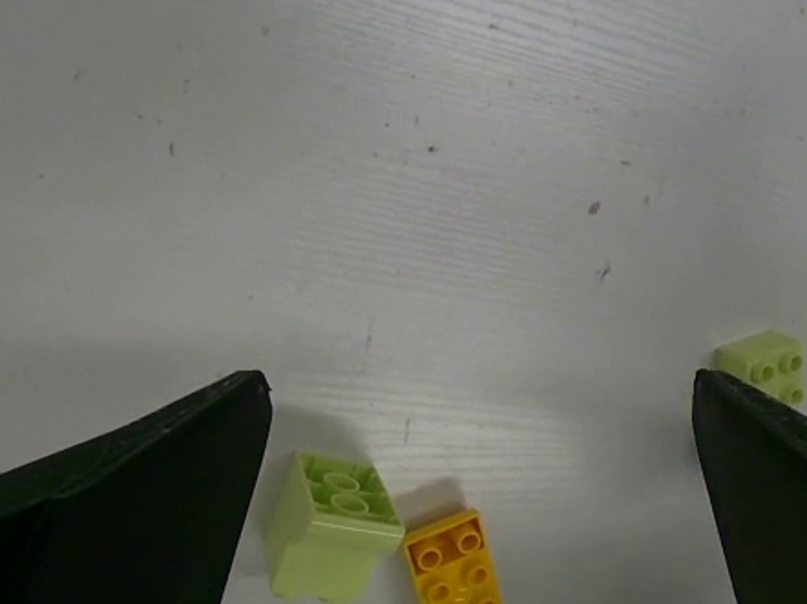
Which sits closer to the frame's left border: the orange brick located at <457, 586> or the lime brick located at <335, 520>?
the lime brick
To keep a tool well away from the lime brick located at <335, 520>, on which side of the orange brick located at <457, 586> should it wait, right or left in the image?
right
